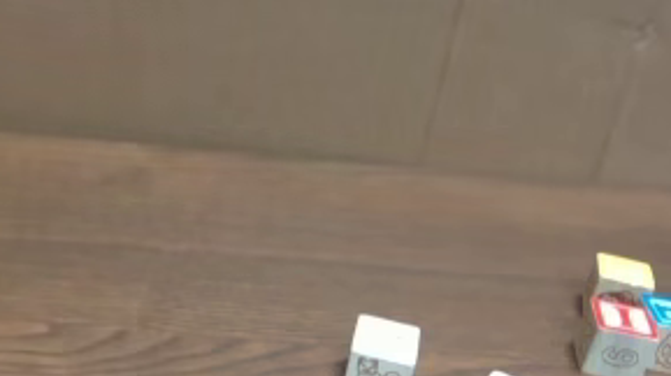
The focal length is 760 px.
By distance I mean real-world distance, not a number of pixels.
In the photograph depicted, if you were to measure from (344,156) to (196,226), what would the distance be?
0.175m

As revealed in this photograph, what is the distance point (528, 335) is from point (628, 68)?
0.277 meters

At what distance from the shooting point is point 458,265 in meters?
0.502

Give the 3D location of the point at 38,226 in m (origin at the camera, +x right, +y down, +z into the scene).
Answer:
(-0.191, 0.024, 0.462)

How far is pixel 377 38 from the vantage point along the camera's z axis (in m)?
0.591

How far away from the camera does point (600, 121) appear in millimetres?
642

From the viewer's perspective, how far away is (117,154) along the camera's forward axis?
574 millimetres

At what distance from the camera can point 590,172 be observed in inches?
25.97

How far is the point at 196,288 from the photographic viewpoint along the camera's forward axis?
0.426 meters

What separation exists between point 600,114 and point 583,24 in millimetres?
76

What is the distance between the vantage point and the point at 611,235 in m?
0.577

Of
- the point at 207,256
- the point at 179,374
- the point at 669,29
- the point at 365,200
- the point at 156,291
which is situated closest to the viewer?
the point at 179,374

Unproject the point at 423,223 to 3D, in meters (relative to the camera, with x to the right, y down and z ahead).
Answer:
(0.059, 0.026, 0.546)

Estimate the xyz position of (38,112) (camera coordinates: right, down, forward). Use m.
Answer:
(-0.240, -0.062, 0.587)

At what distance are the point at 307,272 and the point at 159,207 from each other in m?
0.119

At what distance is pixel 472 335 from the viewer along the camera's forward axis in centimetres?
43.2

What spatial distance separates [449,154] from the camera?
0.638m

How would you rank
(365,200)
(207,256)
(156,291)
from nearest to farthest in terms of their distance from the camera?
(156,291) < (207,256) < (365,200)

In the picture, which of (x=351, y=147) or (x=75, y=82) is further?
(x=351, y=147)

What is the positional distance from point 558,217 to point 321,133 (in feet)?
0.621

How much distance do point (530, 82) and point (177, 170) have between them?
0.281m

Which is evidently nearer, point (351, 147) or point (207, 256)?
point (207, 256)

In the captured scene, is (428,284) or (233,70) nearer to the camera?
(428,284)
